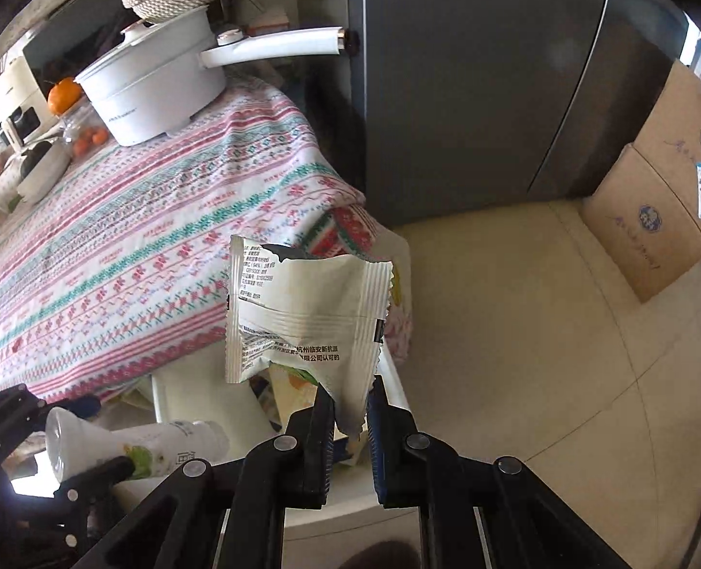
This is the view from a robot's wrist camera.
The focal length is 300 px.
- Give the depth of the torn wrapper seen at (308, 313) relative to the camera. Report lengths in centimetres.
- 10.0 cm
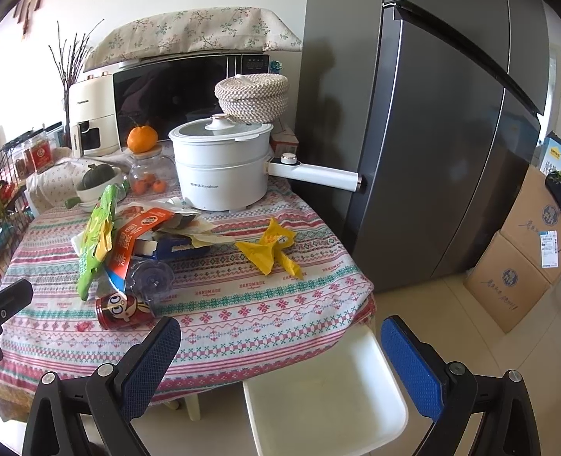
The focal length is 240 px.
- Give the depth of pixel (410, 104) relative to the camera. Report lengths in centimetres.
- 37.1 cm
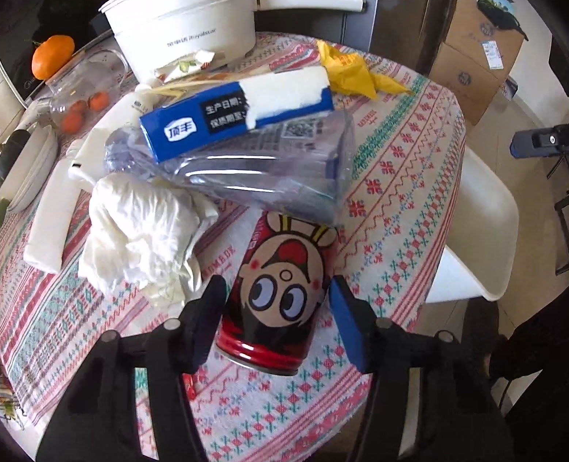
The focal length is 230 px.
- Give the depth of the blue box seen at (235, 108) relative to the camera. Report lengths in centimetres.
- 8.3 cm
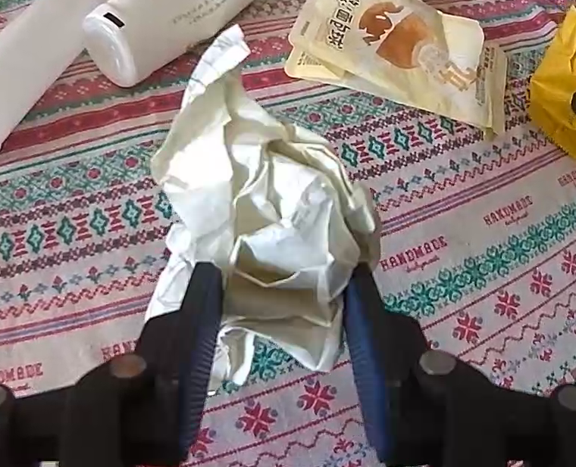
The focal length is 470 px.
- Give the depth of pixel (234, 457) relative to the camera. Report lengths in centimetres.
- 18.4 cm
